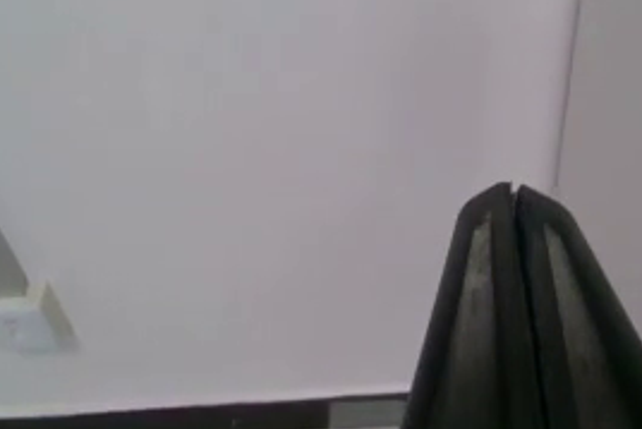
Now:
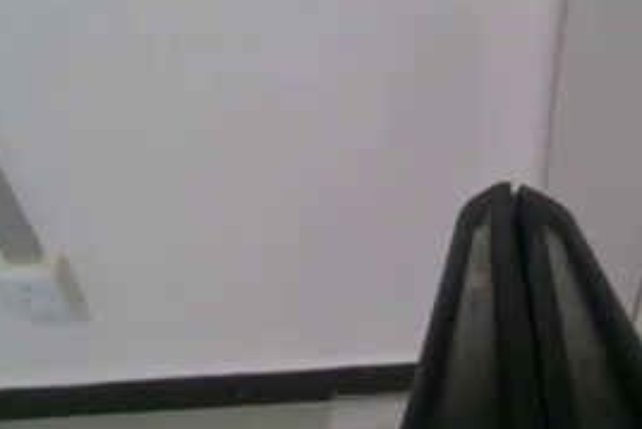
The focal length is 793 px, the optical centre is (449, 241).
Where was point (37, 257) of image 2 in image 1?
[22, 290]
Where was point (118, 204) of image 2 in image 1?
[105, 235]
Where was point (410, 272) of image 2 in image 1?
[411, 302]
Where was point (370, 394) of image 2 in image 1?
[366, 423]
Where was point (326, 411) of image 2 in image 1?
out of view
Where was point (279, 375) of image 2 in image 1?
[274, 405]
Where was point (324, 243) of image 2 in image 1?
[321, 273]
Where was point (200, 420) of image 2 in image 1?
out of view
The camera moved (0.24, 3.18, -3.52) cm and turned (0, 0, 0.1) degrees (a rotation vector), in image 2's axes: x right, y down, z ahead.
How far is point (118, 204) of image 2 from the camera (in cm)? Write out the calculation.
In image 1: (105, 235)
Lens distortion: small
Without the rotation = (105, 235) rotated by (0, 0, -0.1) degrees = (105, 236)
Shift in y = 236 - 204 = 32 px
Pixels from centre = 236 - 241 = -5 px
Depth = (focal length * move down - pixels from centre * move ahead) / shift = (793 * 3.18 - (-5) * (-3.52)) / 32 = (2521.74 - 17.6) / 32 = 2504.14 / 32 = 78.3 cm
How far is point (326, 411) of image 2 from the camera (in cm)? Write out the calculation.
In image 1: out of view, so can't triangulate
Depth by eye ≈ 103.1 cm
